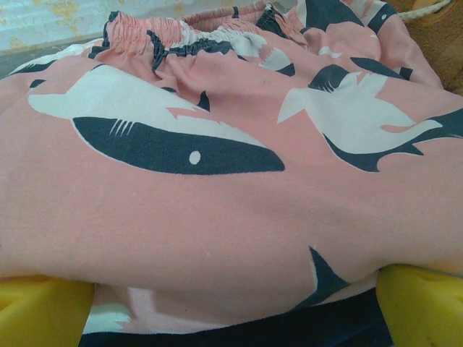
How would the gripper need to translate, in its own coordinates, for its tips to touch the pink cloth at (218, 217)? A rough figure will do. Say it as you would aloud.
left zero centimetres, up three centimetres and back one centimetre
